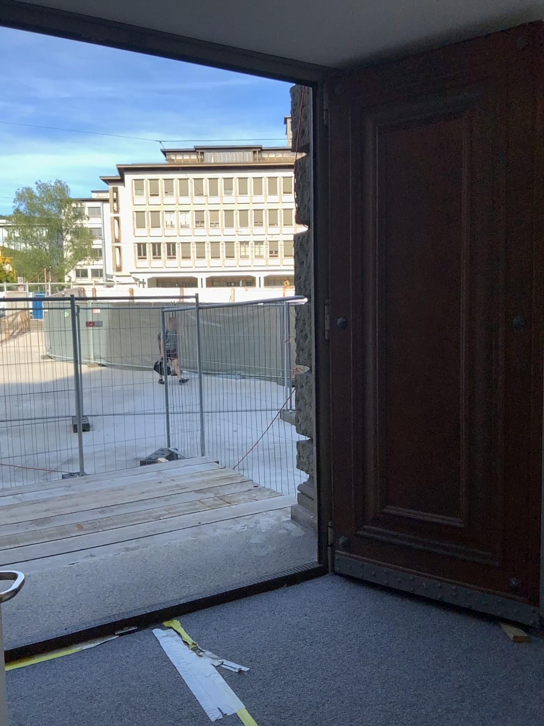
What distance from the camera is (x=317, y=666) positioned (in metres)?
2.67

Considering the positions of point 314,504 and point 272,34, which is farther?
point 314,504

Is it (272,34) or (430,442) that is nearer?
(272,34)

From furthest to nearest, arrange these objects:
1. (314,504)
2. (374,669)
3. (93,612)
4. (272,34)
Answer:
(314,504), (93,612), (272,34), (374,669)

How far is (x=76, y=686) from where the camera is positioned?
257cm

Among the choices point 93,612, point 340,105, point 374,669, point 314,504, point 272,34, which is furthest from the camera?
point 314,504

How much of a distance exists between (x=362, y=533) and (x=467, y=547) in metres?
0.60

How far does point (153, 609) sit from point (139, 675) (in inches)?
20.7

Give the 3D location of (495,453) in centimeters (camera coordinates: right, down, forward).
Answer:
(110, 48, 297)

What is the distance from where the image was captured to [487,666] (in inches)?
105

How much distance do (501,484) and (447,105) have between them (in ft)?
6.19

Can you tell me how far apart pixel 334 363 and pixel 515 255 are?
1.14 m

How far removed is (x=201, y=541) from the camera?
406 centimetres

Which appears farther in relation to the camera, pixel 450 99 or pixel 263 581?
pixel 263 581

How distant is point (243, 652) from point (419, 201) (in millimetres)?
2358

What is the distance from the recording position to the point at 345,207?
11.1ft

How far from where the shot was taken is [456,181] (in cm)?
299

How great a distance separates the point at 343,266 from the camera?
3.42 meters

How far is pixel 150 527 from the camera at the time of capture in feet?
14.5

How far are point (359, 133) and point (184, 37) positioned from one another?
1.04 metres

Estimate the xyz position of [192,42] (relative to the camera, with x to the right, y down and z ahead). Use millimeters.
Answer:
(-382, -1526, 2957)

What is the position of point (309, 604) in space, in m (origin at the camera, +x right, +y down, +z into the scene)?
(0.20, 1.33, 3.24)

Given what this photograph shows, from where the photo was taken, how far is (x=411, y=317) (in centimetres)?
318
